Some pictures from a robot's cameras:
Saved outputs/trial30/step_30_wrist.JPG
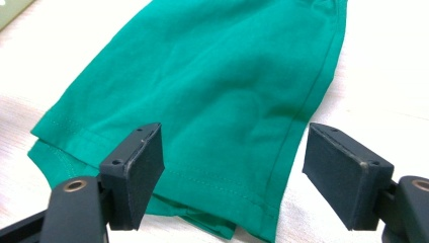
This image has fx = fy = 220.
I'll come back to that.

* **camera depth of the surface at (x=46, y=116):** 17.5 centimetres
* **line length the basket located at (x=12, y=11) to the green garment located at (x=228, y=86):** 31.4 centimetres
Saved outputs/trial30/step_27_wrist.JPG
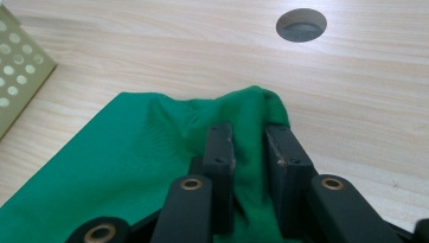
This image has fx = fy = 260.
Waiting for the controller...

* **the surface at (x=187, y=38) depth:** 29.3 centimetres
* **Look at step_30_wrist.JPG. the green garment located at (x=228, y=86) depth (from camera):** 15.6 centimetres
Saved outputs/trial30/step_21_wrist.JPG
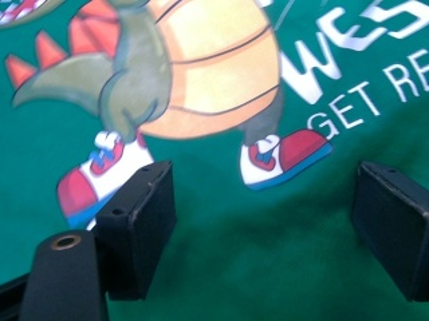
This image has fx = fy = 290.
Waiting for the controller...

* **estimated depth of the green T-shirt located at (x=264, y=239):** 9.3 centimetres
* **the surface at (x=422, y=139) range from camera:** 9.2 centimetres
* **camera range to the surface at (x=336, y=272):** 8.8 centimetres
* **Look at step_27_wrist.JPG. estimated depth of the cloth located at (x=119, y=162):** 15.4 centimetres
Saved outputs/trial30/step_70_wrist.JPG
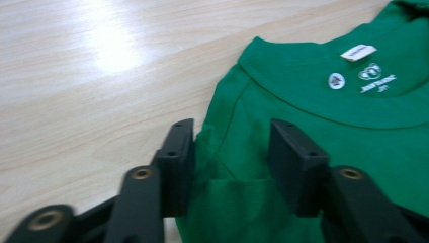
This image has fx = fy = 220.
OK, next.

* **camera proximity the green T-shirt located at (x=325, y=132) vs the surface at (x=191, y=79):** the green T-shirt located at (x=325, y=132)
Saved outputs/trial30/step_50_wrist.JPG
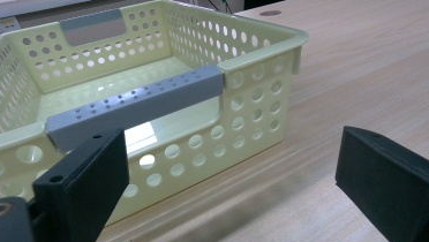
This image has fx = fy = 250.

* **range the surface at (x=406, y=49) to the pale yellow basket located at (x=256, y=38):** 23.5 centimetres
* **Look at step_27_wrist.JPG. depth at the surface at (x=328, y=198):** 6.2 centimetres
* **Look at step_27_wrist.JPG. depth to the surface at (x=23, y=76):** 28.7 centimetres
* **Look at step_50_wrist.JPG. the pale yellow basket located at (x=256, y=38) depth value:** 19.7 centimetres
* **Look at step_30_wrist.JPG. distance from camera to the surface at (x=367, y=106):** 15.0 centimetres
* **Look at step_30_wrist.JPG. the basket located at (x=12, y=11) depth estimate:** 27.8 centimetres
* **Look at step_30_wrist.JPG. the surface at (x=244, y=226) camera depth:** 11.5 centimetres
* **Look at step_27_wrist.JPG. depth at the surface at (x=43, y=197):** 13.6 centimetres
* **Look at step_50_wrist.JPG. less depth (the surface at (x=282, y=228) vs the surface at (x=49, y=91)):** the surface at (x=282, y=228)
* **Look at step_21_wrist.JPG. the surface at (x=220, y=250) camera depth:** 9.4 centimetres
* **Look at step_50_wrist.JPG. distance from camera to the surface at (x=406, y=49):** 31.0 centimetres
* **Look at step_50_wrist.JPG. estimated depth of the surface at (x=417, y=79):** 24.9 centimetres
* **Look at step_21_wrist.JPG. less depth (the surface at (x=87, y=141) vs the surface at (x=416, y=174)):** the surface at (x=416, y=174)
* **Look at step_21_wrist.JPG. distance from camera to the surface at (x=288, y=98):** 10.0 centimetres
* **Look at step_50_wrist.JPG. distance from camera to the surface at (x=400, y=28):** 37.3 centimetres
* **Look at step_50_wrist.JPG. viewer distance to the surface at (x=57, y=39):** 31.9 centimetres
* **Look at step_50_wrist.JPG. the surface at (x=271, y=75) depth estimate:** 15.3 centimetres
